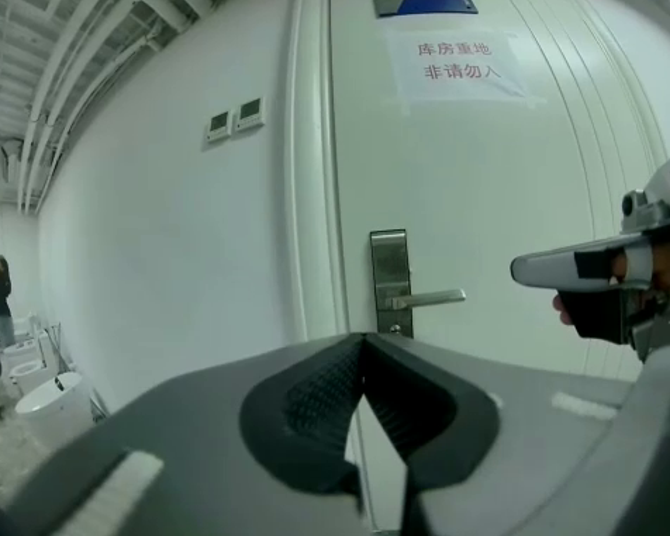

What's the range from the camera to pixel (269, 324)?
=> That's 485 mm.
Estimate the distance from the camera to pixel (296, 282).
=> Around 429 mm.
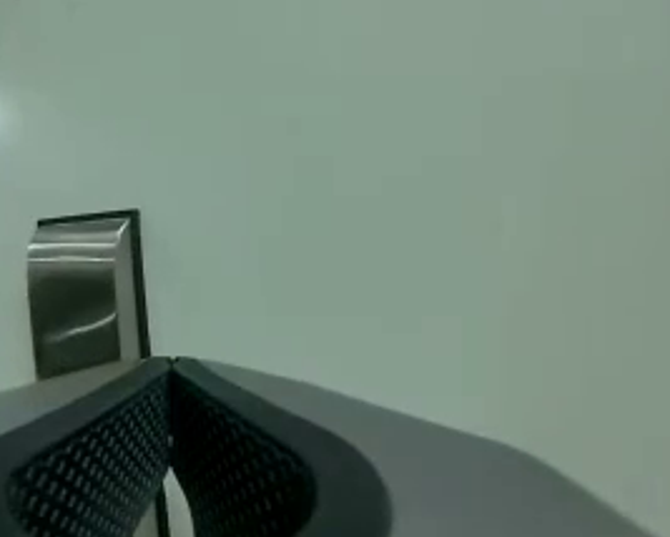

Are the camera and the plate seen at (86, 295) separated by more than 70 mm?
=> Yes
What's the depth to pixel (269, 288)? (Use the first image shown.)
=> The depth is 473 mm.
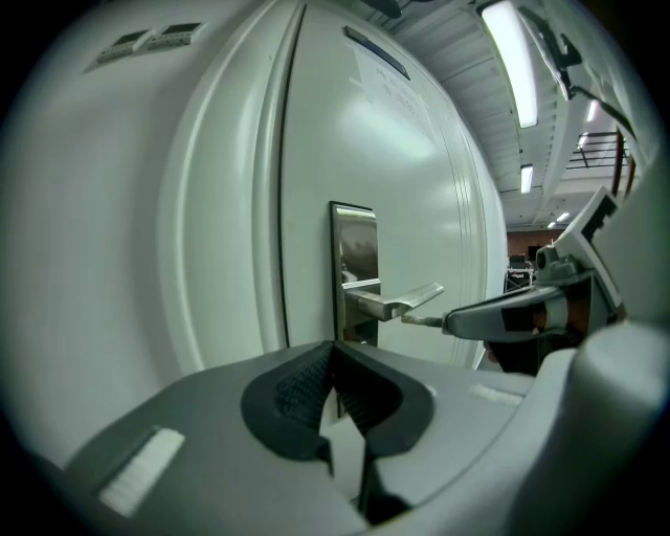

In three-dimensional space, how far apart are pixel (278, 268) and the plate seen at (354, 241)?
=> Straight line: 93 mm.
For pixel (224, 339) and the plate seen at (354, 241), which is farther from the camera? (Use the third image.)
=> The plate seen at (354, 241) is deeper.
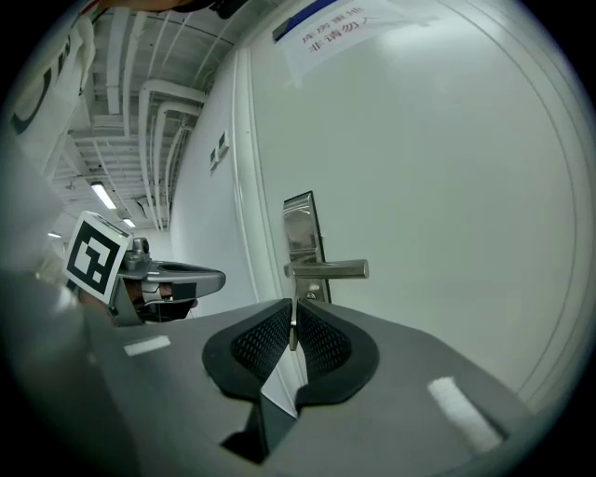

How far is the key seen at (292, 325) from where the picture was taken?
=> That's 97 mm.
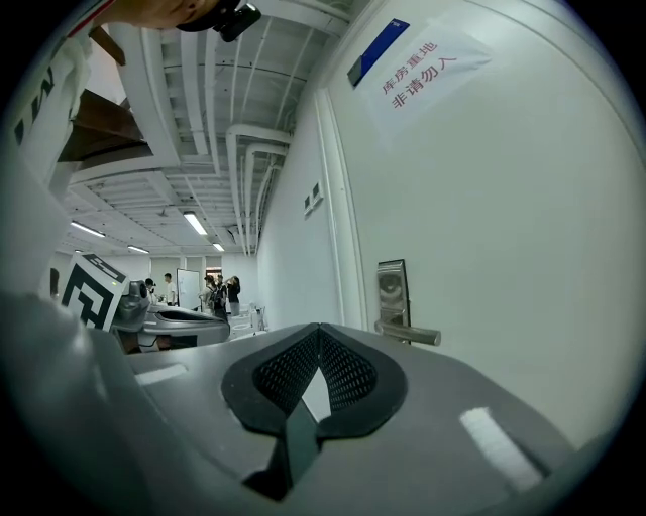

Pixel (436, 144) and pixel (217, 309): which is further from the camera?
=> Pixel (217, 309) lies farther out.
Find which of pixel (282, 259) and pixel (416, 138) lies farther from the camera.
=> Pixel (282, 259) is the more distant one.
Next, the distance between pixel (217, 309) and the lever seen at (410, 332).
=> About 3106 mm, straight-line.
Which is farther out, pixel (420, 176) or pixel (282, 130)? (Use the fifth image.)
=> Looks like pixel (282, 130).
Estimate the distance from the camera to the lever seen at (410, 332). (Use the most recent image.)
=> Maybe 205 mm.
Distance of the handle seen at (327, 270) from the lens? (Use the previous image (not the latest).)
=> Depth: 166 mm.
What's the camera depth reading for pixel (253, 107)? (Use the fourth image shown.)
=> That's 321 mm.
